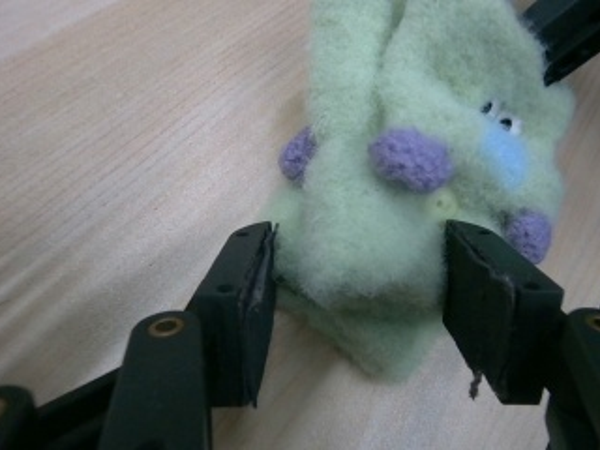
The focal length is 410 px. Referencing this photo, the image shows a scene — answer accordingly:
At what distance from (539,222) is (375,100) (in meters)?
0.051

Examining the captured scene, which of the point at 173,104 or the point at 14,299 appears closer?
the point at 14,299

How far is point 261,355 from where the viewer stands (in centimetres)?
8.1

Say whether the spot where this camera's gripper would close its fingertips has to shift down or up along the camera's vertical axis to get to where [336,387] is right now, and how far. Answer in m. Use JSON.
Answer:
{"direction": "down", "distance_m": 0.036}

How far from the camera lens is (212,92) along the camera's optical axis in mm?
129

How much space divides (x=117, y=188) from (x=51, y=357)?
0.044 metres

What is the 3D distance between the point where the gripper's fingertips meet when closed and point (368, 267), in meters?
0.025

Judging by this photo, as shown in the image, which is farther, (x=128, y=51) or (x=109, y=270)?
(x=128, y=51)

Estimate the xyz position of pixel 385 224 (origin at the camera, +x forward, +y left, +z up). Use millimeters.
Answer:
(92, -20, 0)

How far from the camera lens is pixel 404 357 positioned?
0.351ft

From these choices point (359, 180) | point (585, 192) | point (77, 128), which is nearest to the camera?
point (359, 180)

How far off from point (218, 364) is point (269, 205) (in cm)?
5.9

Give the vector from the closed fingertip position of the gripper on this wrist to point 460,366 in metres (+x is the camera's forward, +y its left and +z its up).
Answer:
(0.006, -0.031, -0.035)

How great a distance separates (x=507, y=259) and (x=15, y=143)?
0.396 feet

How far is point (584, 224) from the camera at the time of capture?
0.150 m

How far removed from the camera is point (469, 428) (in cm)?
11.3

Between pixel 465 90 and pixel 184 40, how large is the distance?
0.089 m

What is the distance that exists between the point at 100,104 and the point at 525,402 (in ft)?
0.417

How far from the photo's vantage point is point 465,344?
0.264 ft

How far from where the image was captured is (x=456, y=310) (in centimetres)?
8.4

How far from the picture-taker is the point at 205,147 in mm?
122

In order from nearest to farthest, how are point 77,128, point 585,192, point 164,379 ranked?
1. point 164,379
2. point 77,128
3. point 585,192

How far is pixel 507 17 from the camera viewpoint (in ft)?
0.321

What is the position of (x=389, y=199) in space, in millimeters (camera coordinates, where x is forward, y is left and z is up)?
(94, -21, 6)

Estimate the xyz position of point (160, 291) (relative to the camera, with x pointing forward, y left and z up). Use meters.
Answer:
(0.106, 0.035, -0.017)

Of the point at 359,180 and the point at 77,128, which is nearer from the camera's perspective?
the point at 359,180

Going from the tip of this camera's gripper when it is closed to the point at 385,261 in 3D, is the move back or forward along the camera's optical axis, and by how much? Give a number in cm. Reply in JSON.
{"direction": "back", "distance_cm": 2.3}
